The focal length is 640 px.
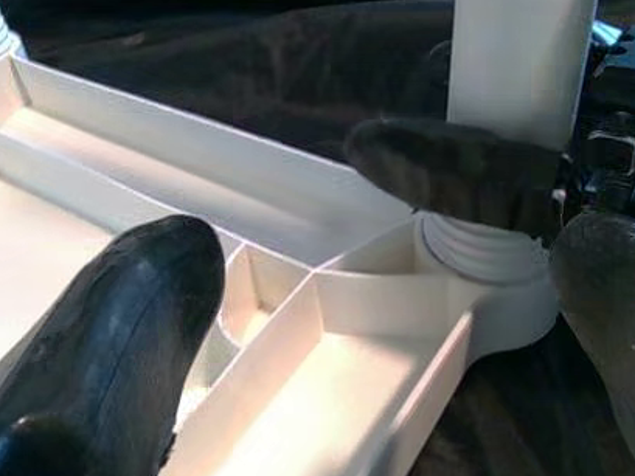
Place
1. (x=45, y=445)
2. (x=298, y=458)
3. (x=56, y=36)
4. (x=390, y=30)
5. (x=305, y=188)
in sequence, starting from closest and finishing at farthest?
(x=45, y=445) → (x=298, y=458) → (x=305, y=188) → (x=390, y=30) → (x=56, y=36)

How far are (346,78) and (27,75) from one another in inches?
7.05

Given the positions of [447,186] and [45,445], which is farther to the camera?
[447,186]

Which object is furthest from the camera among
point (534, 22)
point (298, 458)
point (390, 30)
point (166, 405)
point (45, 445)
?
point (390, 30)

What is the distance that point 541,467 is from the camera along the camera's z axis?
195 mm

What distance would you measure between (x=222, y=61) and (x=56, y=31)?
15.5cm

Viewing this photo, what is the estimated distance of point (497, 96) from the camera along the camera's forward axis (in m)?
0.156

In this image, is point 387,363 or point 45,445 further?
point 387,363

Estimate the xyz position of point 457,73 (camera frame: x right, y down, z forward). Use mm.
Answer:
(37, -44, 165)

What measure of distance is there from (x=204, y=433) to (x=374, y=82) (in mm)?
209

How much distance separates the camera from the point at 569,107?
0.156 metres

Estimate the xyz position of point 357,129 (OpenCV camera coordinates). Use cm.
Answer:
(1.1, -3.0, 17.4)

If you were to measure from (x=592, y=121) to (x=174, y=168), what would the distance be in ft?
0.701

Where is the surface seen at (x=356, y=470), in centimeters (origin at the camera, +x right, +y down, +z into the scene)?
(1.2, 6.8, 19.1)

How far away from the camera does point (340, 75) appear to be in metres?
0.339

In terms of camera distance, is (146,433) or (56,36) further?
(56,36)

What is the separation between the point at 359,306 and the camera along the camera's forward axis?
0.213 metres

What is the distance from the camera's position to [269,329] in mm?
197

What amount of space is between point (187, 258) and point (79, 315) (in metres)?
0.023

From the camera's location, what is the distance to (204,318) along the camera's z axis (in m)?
0.096

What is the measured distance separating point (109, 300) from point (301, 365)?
0.151 meters

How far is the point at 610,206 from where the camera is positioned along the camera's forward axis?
0.143 m

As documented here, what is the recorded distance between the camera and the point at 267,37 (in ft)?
1.211
